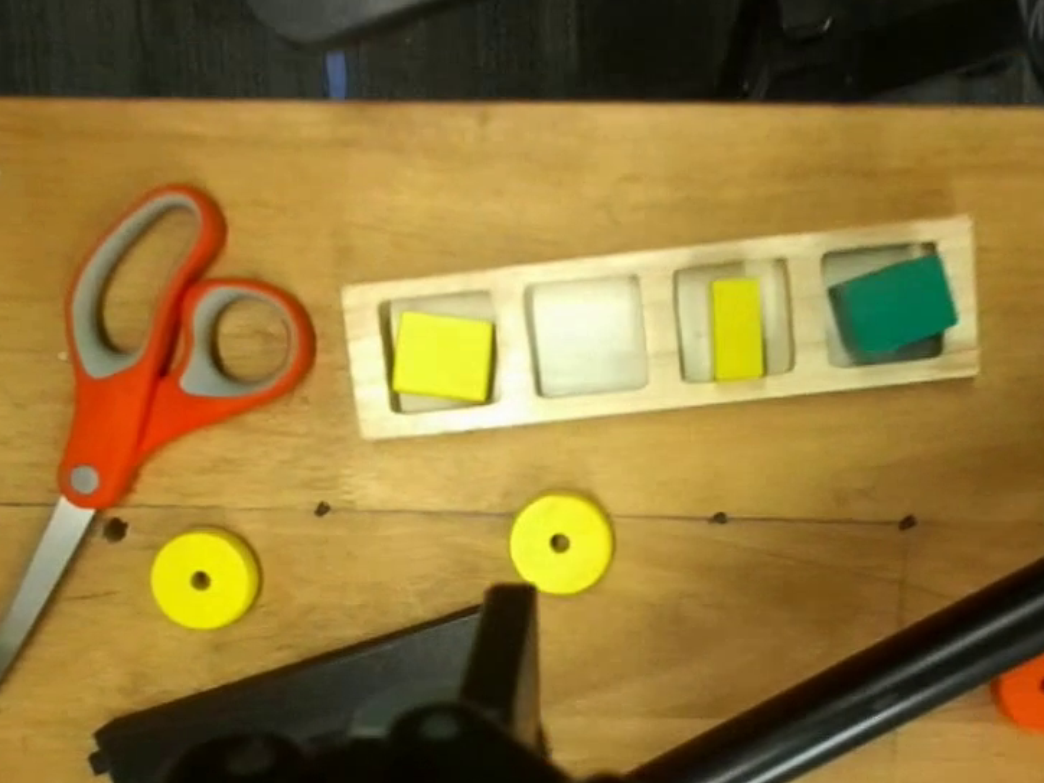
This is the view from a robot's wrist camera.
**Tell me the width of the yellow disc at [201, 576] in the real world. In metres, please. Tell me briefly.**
0.039 m, roughly.

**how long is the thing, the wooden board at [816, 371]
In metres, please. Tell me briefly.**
Roughly 0.214 m at its longest.

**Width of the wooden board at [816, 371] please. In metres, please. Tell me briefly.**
That'd be about 0.054 m.

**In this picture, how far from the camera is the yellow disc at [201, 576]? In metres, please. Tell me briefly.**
Roughly 0.384 m from the viewpoint.

